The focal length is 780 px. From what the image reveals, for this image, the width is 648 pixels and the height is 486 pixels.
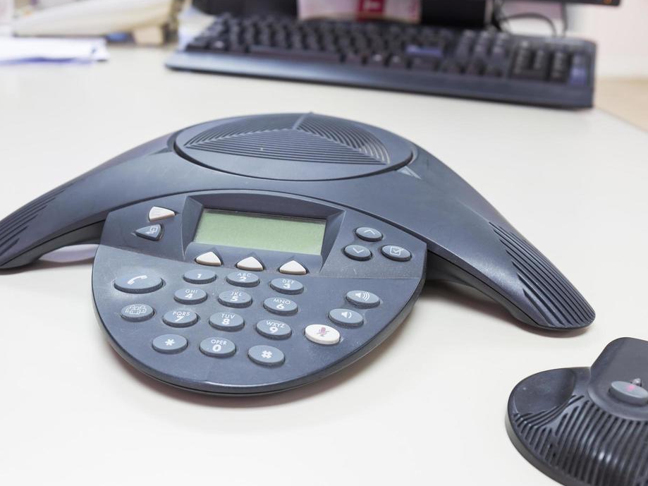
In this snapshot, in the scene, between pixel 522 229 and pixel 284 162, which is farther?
pixel 522 229

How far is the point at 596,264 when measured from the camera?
17.7 inches

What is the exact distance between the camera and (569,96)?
81 centimetres

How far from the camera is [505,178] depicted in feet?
1.92

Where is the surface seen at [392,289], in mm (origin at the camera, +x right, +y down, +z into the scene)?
(30, 20, 344)

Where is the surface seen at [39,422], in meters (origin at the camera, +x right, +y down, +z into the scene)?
(-0.10, 0.07, 0.28)

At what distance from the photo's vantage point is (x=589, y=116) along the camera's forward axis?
799 millimetres

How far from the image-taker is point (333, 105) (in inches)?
30.2

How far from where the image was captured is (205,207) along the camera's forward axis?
0.39 meters

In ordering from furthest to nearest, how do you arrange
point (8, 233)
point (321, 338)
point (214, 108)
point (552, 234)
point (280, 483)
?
1. point (214, 108)
2. point (552, 234)
3. point (8, 233)
4. point (321, 338)
5. point (280, 483)

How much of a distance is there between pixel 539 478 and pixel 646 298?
0.18 metres

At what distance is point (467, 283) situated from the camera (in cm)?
37

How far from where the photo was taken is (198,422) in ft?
0.93

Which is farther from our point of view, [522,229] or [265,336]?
[522,229]

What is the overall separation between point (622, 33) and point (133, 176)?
14.5ft

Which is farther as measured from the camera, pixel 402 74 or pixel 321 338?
pixel 402 74

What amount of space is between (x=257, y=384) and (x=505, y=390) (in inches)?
4.1

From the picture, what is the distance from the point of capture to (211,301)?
1.07 feet

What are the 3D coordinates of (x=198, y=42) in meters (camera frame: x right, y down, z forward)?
(-0.15, -0.23, 0.89)

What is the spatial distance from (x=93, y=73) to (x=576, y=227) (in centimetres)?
57

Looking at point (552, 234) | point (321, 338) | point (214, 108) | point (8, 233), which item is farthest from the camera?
point (214, 108)

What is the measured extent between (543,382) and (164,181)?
0.21 m

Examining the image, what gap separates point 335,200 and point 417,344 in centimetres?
8
